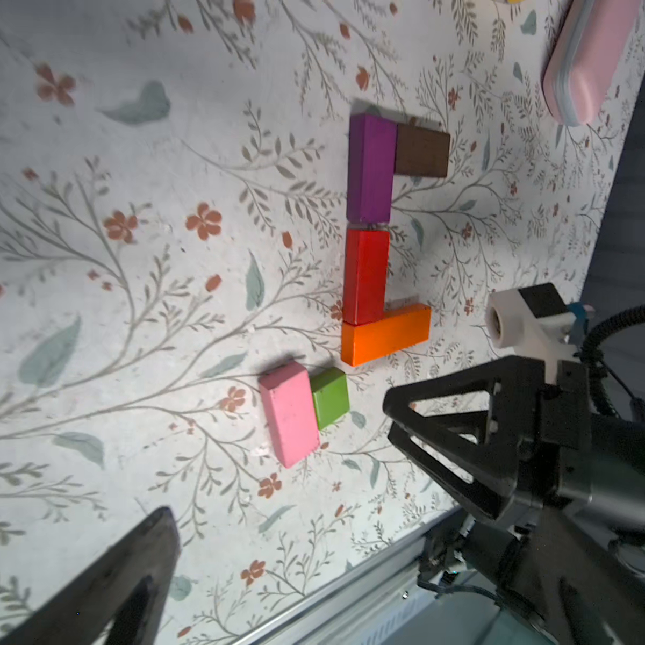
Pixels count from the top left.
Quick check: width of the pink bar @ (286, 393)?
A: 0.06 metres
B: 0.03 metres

B: 0.03 metres

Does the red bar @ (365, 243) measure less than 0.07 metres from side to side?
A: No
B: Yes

B: Yes

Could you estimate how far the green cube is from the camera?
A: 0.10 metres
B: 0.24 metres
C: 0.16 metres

B: 0.24 metres

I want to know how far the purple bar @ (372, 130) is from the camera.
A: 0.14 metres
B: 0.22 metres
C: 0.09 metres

B: 0.22 metres

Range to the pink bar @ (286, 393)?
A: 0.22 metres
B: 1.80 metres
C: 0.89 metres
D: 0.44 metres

A: 0.22 metres

